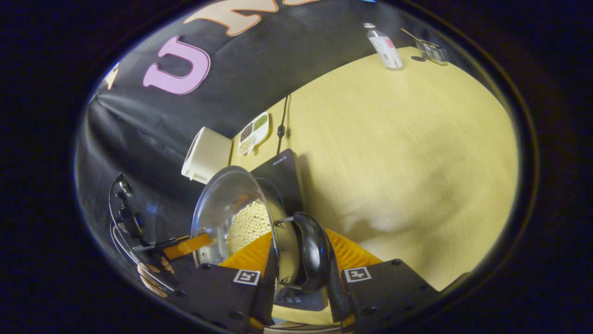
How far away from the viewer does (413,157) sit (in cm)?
18.7

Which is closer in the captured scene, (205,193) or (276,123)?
(205,193)

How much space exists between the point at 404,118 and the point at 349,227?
24.9 cm

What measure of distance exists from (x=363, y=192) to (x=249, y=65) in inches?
21.12

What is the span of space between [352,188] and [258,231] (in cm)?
17.5

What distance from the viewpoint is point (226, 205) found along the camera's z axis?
0.842ft

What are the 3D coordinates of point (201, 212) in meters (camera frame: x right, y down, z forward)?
(-0.197, 0.098, 0.251)

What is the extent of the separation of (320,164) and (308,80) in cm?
40.3

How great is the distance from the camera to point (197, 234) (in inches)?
9.06

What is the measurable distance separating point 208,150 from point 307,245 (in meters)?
0.532

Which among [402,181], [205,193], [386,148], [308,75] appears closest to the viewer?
[402,181]

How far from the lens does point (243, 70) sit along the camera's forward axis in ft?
1.233

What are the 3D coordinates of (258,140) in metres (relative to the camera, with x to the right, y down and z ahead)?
(-0.123, -0.111, 0.457)

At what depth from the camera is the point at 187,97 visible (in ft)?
1.341

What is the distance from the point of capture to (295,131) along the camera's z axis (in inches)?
15.37

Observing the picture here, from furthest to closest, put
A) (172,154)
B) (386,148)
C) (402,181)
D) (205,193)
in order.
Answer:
(172,154), (205,193), (386,148), (402,181)

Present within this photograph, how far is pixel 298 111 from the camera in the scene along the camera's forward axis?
42.9cm

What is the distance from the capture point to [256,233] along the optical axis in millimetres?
216

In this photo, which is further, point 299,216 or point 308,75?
point 308,75

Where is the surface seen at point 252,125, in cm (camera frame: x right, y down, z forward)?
(-17.2, -20.2, 53.5)

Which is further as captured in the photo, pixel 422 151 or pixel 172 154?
pixel 172 154

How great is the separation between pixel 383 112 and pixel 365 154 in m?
0.122

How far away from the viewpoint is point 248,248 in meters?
0.101
